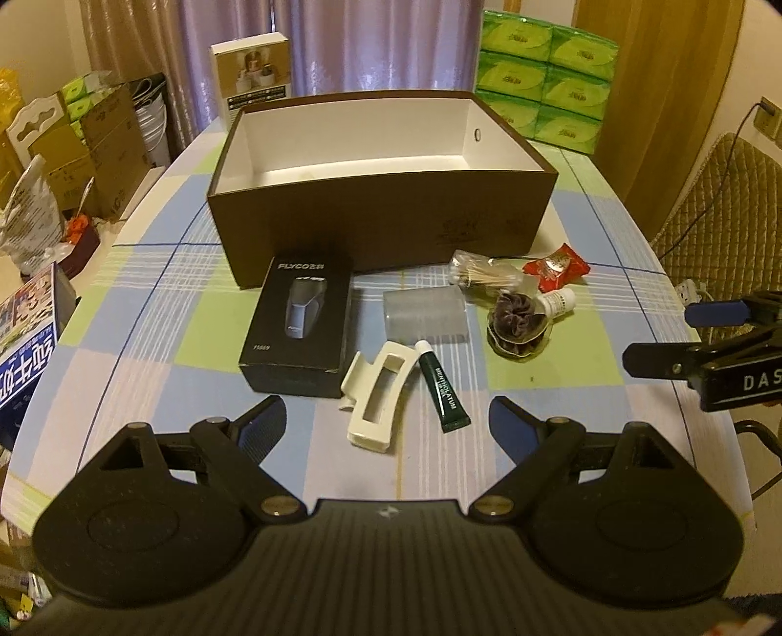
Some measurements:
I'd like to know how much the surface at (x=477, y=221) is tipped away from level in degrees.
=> Around 88 degrees
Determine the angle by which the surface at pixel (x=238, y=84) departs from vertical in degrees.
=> Around 1 degree
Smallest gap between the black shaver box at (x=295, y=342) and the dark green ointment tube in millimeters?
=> Around 61 mm
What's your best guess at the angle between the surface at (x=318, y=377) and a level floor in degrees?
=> Around 85 degrees
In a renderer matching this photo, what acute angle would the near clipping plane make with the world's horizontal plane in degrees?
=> Around 38 degrees
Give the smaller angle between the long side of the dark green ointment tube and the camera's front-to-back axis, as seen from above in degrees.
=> Around 28 degrees
